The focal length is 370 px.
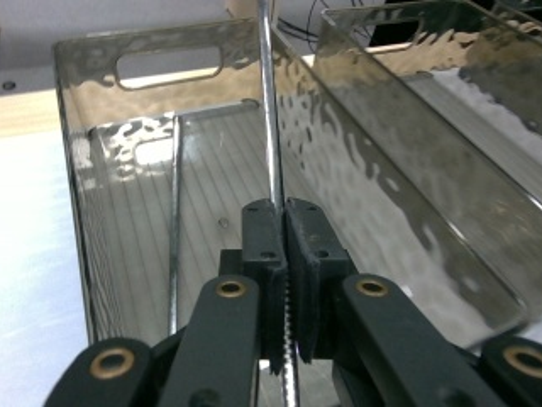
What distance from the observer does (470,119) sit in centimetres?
35.6

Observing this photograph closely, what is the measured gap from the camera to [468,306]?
16.7 centimetres

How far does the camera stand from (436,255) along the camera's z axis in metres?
0.178

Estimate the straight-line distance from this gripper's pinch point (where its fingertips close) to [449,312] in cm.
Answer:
11.3

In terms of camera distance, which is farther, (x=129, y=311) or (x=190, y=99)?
(x=190, y=99)

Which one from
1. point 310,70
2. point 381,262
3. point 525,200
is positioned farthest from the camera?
point 310,70

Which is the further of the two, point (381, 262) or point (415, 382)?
point (381, 262)

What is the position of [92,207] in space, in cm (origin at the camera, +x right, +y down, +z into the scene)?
(-10.0, 0.2, 19.9)

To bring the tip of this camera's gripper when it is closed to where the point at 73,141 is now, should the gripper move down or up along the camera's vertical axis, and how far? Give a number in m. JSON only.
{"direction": "up", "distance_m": 0.041}

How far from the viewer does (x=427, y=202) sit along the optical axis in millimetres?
175

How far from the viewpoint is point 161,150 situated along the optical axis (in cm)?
28.3

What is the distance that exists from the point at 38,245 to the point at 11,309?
0.042 m

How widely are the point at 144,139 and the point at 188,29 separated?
90 mm

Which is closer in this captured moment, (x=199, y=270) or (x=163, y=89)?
(x=199, y=270)

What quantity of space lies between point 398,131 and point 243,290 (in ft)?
0.708

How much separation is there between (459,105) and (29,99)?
0.421 m

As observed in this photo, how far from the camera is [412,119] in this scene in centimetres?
24.0

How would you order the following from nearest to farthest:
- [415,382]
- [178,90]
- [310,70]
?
[415,382], [310,70], [178,90]

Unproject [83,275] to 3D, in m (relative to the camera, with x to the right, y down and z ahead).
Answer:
(-0.067, 0.026, 0.127)

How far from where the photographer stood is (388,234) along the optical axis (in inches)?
8.12

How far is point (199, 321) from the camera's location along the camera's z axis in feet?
0.200

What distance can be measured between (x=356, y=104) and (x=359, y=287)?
0.242 m

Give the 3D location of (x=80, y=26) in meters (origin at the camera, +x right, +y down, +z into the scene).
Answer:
(-0.945, -0.877, 1.754)

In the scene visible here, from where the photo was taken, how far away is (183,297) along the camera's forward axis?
0.680ft

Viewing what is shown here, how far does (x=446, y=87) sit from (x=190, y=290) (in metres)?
0.337

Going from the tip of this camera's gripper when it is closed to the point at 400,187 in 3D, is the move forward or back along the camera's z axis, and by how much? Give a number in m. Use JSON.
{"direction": "forward", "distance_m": 0.075}

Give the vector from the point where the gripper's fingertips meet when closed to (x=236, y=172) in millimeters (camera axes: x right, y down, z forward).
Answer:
(-29, -31, 163)
